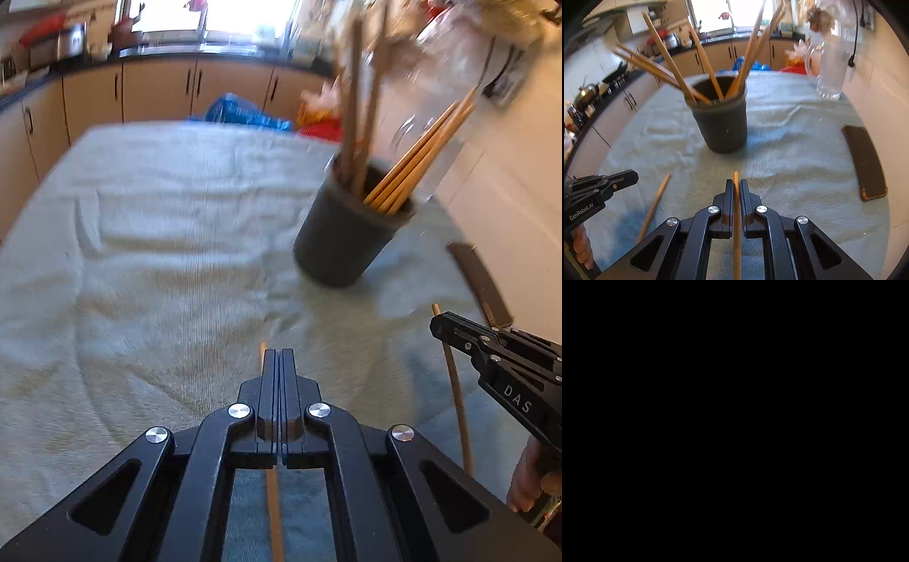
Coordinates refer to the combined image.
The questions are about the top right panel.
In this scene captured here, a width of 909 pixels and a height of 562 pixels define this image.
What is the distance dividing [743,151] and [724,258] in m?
0.162

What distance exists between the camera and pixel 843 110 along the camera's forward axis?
0.243 metres

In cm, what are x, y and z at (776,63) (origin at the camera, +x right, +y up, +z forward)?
(42.6, 84.7, 106.0)

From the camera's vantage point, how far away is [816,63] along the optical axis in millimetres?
677

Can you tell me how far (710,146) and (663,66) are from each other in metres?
1.431

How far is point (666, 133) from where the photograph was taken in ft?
0.891

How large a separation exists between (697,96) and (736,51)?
1255mm

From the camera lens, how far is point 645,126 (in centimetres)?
30.9

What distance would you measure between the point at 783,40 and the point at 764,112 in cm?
116.7

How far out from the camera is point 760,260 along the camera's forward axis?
11.2cm

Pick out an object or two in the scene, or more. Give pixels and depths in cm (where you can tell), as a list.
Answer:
- dark grey round utensil holder (723, 127): 16.8 cm
- pale green-grey ribbed cloth (790, 163): 18.7 cm
- flat dark brown phone-like slab (866, 161)
- clear glass jug (831, 71)

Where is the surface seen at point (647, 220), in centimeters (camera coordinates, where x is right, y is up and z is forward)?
(-13.7, -11.4, 15.4)

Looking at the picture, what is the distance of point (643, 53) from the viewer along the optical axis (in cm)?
105.9

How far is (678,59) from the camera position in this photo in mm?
1162

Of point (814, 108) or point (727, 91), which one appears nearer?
point (727, 91)

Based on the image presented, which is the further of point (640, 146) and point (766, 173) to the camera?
point (640, 146)

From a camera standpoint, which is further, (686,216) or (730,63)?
(730,63)

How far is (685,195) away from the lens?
0.179 meters
